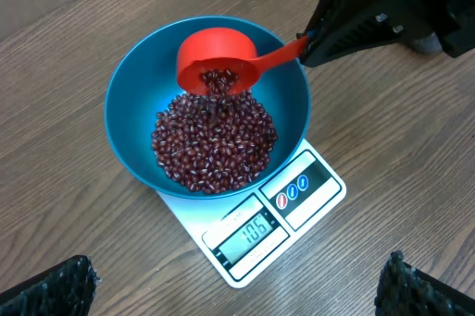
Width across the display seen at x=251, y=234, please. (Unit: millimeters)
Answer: 22 mm.
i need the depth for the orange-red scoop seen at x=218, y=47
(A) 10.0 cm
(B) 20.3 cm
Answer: B
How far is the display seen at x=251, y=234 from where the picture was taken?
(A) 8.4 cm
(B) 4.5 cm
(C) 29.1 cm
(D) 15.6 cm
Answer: C
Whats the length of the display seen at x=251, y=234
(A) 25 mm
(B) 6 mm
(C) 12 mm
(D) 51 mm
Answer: D
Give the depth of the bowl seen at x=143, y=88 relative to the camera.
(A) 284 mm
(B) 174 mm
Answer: A
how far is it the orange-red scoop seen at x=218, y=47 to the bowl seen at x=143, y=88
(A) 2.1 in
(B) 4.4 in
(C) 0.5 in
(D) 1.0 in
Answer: B
